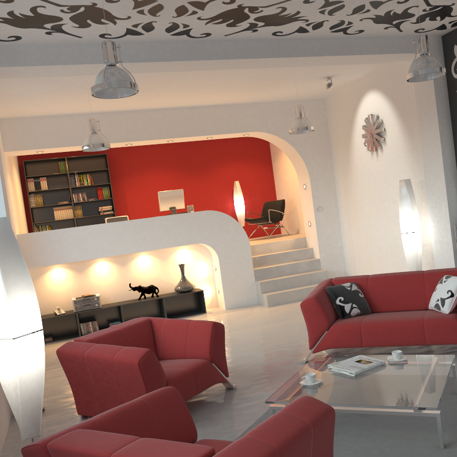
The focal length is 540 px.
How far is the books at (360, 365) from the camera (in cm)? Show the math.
Edges: (328, 368), (385, 362)
Real size ≈ 45.1 cm
Apparent size = √((385 − 328)² + (368 − 362)²) = 57 px
Distance = focal length × real size ÷ apparent size = 540 × 45.1 ÷ 57 = 427.3 cm
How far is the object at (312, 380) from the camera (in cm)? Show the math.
Edges: (300, 380), (322, 379)
Real size ≈ 16.4 cm
Apparent size = √((322 − 300)² + (380 − 379)²) = 22 px
Distance = focal length × real size ÷ apparent size = 540 × 16.4 ÷ 22 = 402.5 cm
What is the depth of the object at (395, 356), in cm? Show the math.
Edges: (387, 357), (406, 357)
Real size ≈ 15.7 cm
Apparent size = 406 − 387 = 19 px
Distance = focal length × real size ÷ apparent size = 540 × 15.7 ÷ 19 = 446.2 cm
